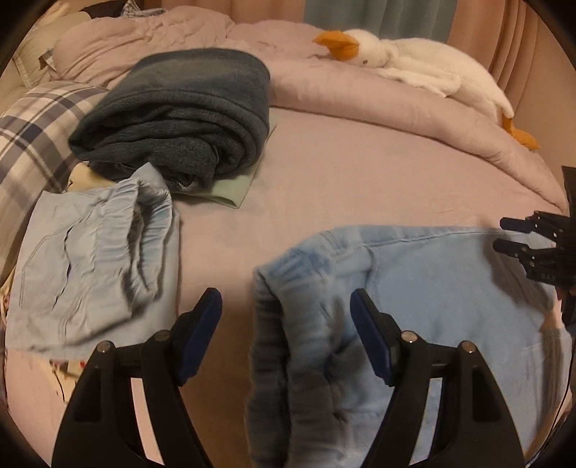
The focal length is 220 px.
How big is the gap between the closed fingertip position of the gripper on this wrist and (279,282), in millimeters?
9

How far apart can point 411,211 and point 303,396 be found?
0.669 feet

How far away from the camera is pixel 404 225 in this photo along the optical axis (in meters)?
0.198

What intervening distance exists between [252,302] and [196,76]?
7.43 inches

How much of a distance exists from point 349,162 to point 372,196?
0.187 ft

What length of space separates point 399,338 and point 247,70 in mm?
241

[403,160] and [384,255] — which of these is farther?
[403,160]

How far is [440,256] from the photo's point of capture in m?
0.179

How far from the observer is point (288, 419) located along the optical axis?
9.5cm

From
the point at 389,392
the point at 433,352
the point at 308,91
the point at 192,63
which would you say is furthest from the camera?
the point at 308,91

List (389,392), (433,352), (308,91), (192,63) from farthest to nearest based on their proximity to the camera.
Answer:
1. (308,91)
2. (192,63)
3. (389,392)
4. (433,352)

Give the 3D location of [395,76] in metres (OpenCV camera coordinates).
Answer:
(0.217, -0.319, 0.315)

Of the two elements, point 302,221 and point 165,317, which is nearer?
point 165,317

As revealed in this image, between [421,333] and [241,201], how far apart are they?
188 millimetres

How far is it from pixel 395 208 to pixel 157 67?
0.285 metres

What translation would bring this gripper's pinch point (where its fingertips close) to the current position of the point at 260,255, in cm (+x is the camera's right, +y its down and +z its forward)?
(-2.0, -2.0, 3.7)

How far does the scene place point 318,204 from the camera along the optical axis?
202mm

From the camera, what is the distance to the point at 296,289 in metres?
0.133

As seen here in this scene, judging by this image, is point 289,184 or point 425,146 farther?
point 425,146

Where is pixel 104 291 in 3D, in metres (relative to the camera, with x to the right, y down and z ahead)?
(-0.093, 0.028, 0.081)

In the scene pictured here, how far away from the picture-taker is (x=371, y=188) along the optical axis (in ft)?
0.731

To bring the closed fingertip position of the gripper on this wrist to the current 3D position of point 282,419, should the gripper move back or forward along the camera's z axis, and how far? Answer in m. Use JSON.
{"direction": "back", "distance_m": 0.036}

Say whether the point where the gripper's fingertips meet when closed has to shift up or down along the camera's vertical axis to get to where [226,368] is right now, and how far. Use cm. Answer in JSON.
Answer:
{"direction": "down", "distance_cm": 4.9}

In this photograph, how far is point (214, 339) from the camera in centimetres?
12.7

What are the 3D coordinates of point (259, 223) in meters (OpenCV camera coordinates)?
(-0.023, -0.011, 0.184)

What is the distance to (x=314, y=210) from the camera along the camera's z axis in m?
0.198

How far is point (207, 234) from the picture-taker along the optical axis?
0.172 metres
